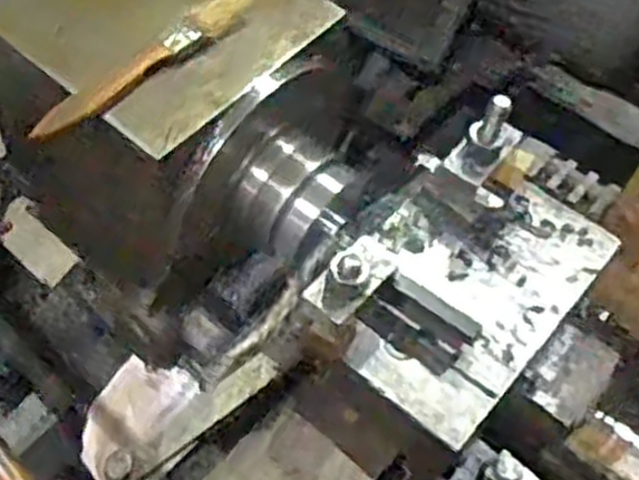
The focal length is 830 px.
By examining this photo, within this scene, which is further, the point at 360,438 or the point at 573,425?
the point at 573,425

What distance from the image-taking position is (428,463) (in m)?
0.502

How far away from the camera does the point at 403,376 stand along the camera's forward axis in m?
0.470

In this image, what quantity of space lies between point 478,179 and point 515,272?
59 mm

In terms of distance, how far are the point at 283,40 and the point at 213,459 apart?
0.800 feet

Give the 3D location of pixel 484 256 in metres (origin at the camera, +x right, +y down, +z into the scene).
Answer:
(0.097, 0.009, 0.523)

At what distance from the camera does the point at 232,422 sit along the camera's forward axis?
0.478m

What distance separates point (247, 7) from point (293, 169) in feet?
0.321

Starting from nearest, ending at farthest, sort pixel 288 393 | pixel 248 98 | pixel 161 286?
pixel 248 98 < pixel 288 393 < pixel 161 286

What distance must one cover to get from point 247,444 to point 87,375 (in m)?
0.266

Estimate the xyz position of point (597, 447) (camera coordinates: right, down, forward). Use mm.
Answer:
(167, 126, 556)

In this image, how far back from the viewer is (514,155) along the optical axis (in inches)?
20.98

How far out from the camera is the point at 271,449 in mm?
471

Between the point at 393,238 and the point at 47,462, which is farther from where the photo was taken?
the point at 47,462

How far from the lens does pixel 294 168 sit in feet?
1.568

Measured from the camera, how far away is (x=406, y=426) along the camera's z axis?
20.07 inches

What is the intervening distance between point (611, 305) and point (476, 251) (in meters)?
0.246

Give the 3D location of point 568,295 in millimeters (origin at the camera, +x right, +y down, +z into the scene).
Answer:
(141, 31, 517)

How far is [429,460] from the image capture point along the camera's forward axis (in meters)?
0.503

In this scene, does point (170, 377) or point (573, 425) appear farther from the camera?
point (170, 377)

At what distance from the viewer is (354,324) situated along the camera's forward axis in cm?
47.9

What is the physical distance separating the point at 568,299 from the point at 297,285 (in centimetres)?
16.3

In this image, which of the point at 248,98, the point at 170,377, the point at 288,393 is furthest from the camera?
the point at 170,377
